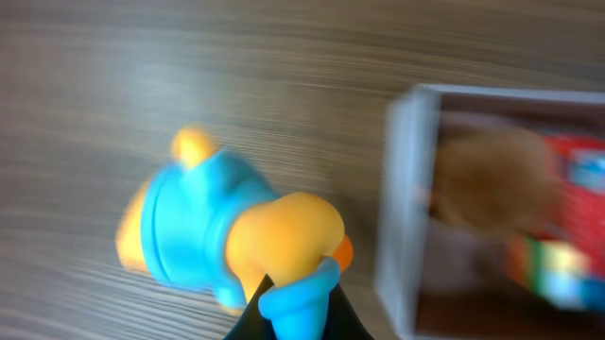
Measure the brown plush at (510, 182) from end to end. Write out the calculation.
Physical size ≈ 9.6 cm
Edges: (434, 182), (555, 182)
Size in the image = 555 - 434 = 121 px
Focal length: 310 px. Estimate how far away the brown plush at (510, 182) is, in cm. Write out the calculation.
Distance from the camera = focal length · physical size / size in the image = 310 · 9.6 / 121 = 24.6 cm
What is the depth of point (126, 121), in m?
0.322
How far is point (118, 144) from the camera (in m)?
0.324
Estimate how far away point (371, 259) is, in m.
0.319
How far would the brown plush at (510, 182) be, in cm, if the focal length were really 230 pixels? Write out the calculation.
Distance from the camera = focal length · physical size / size in the image = 230 · 9.6 / 121 = 18.2 cm
